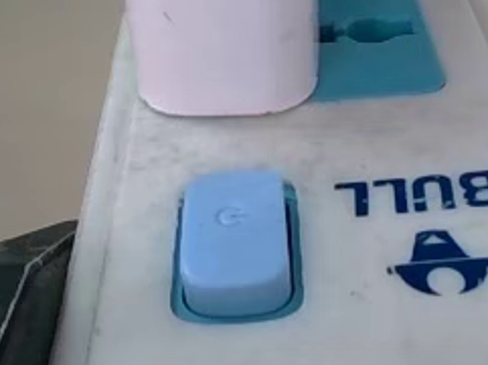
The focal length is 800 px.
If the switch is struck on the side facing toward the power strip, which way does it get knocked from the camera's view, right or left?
Left.
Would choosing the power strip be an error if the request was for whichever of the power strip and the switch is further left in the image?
Yes.
